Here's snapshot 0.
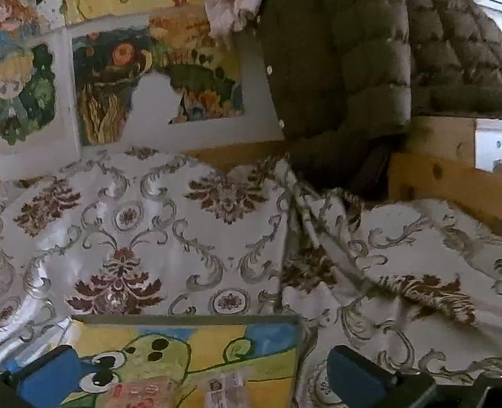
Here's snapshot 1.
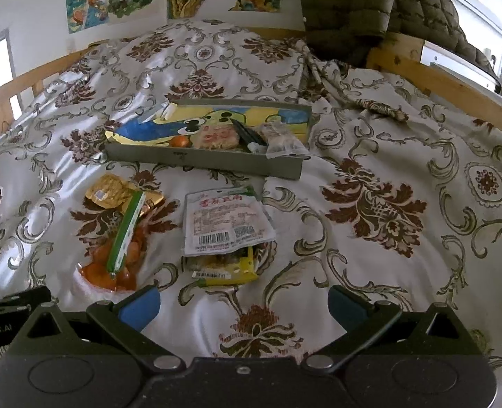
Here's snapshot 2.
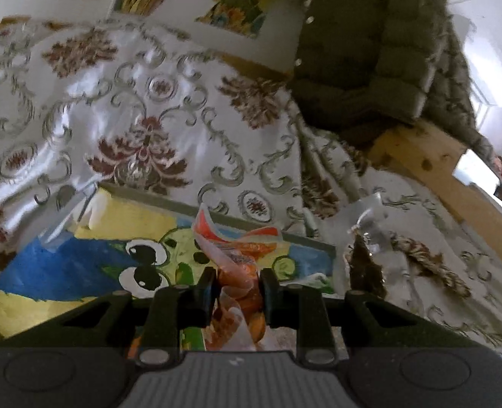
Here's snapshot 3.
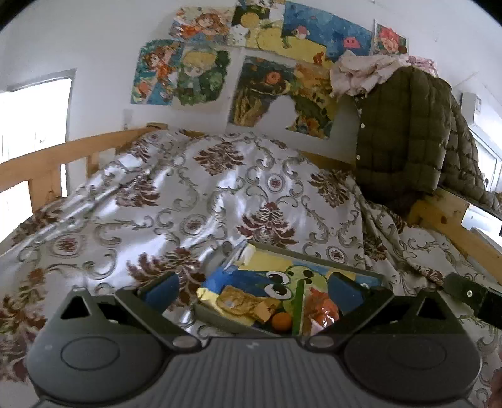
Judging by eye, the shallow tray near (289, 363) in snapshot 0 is 16.1 inches from the camera.
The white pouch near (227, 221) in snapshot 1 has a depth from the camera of 11.6 inches.
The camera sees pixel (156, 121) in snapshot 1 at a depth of 22.2 inches.
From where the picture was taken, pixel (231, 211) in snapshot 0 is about 29.7 inches away.
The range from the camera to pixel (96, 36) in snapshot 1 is 38.0 inches.
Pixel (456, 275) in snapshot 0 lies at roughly 15.9 inches from the camera.
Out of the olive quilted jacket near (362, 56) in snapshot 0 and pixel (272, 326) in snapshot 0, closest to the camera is pixel (272, 326) in snapshot 0.
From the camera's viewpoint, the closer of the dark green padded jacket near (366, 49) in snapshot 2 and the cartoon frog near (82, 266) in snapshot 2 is the cartoon frog.
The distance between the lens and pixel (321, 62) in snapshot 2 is 28.1 inches.
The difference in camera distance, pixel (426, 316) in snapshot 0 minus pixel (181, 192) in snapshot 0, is -16.3 inches.
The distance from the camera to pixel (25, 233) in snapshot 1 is 9.5 inches.
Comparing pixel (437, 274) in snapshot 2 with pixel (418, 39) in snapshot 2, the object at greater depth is pixel (418, 39) in snapshot 2.
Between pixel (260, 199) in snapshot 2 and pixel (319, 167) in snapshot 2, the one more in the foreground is pixel (260, 199) in snapshot 2.
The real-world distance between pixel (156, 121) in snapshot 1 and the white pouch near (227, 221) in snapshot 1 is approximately 15.6 inches.
